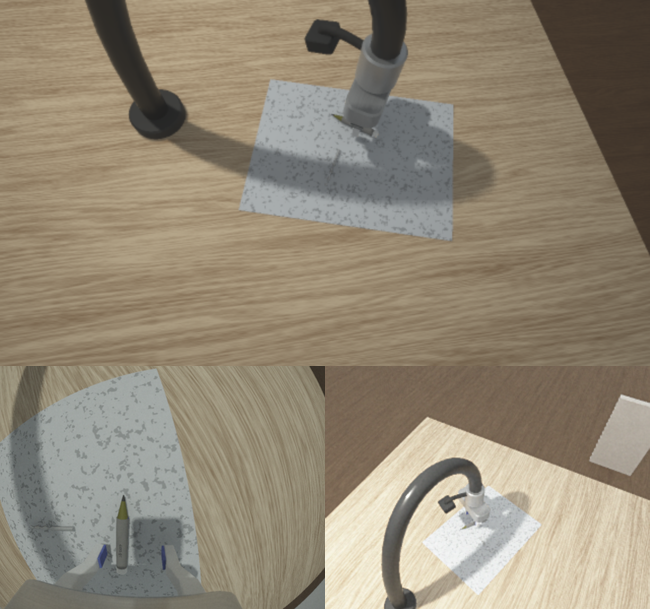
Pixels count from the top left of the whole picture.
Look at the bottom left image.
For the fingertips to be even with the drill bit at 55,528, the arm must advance 1 cm.
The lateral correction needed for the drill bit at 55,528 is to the left.
